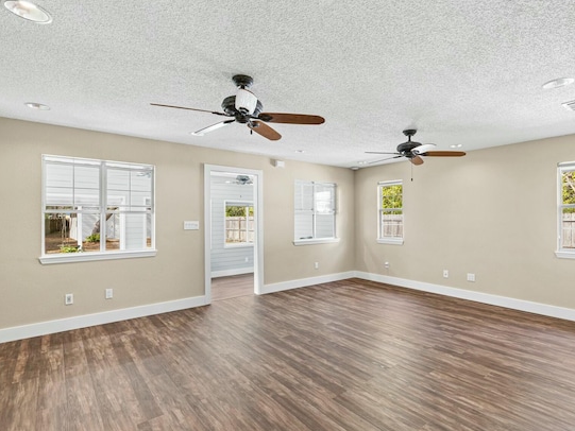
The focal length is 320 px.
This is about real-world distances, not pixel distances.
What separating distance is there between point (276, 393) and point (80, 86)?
10.5 feet

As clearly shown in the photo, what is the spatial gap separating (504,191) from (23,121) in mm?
6838

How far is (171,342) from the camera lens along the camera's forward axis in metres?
3.82

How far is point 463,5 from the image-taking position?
173cm

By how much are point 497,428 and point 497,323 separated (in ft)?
8.49

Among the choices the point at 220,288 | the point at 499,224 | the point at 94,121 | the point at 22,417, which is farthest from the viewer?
the point at 220,288

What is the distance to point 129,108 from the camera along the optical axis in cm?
358

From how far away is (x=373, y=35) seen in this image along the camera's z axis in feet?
6.70

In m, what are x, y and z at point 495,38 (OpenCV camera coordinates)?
(1.36, -1.15, 2.03)

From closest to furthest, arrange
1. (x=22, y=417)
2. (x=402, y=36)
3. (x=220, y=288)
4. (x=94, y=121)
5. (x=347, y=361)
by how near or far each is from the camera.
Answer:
(x=402, y=36)
(x=22, y=417)
(x=347, y=361)
(x=94, y=121)
(x=220, y=288)

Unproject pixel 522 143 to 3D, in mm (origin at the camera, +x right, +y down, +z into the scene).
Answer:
(3679, -1119, 4843)

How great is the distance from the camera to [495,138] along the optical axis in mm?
4616

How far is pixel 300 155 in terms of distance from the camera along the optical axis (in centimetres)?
608

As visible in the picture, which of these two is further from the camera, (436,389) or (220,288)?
(220,288)

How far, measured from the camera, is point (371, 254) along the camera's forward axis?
722 cm

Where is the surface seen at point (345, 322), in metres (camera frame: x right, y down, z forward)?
(0.82, 1.49, 4.42)

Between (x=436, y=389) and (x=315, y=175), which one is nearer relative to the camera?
(x=436, y=389)

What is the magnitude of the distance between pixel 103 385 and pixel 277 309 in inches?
104

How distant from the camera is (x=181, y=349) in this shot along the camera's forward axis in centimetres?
360

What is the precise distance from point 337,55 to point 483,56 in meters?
1.05

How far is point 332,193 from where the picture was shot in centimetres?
742

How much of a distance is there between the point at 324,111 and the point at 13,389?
388 centimetres

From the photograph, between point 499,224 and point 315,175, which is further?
point 315,175
